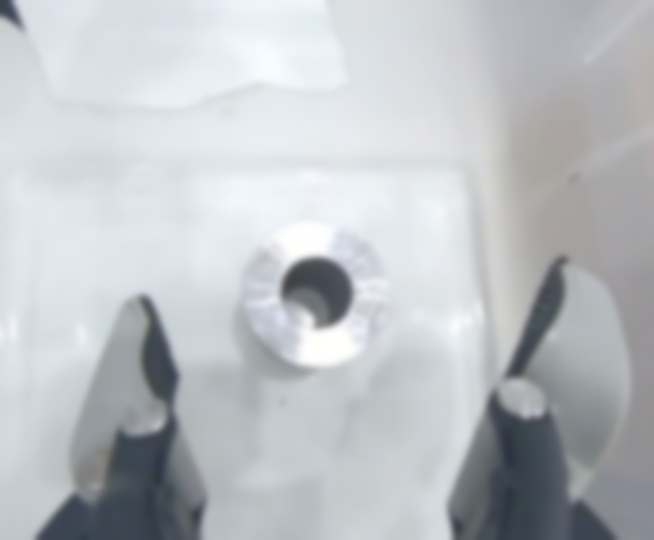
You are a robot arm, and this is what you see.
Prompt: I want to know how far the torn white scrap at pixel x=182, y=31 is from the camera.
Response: Approx. 11.3 cm.

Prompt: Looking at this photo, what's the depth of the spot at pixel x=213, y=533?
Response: Approx. 15.4 cm.

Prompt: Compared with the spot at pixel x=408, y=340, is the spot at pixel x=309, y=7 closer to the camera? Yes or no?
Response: Yes.

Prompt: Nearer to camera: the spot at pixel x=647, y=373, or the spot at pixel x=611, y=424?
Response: The spot at pixel x=611, y=424.

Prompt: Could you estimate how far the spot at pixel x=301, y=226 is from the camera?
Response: Approx. 12.7 cm.

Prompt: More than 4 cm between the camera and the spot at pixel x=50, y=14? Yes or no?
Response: Yes.

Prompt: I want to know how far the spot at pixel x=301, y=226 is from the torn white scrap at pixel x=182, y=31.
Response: Approx. 5.4 cm.

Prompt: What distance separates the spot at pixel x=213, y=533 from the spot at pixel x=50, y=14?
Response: Approx. 15.2 cm.

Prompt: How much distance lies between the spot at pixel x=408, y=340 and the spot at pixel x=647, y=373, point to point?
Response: Approx. 8.3 cm.

